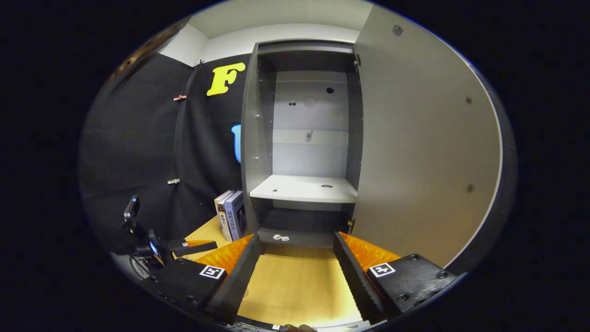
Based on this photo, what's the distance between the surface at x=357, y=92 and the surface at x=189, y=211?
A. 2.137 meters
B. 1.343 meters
B
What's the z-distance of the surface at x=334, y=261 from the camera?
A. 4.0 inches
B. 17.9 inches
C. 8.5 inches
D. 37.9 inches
B
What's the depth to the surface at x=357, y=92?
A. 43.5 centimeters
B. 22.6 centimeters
A
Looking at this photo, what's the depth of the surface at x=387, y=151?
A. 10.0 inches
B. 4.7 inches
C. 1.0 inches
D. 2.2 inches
A
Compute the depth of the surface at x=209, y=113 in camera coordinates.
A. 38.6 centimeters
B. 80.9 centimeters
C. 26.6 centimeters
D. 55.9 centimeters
B
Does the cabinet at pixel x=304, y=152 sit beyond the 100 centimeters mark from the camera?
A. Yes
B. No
B
